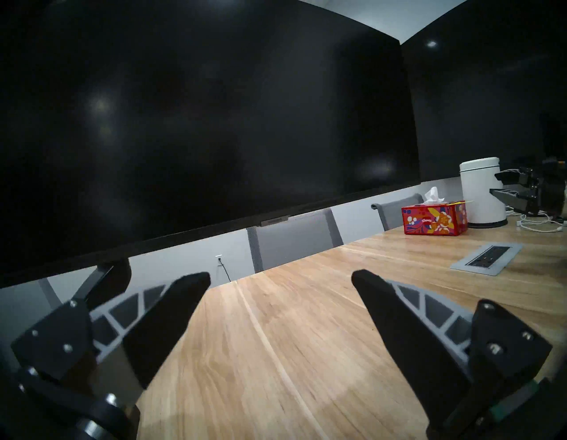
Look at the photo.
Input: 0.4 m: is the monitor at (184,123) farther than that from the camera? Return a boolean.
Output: False
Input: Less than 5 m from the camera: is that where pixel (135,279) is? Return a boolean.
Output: True
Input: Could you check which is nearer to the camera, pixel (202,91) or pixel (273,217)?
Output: Pixel (202,91)
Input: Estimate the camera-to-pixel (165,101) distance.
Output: 0.230 m
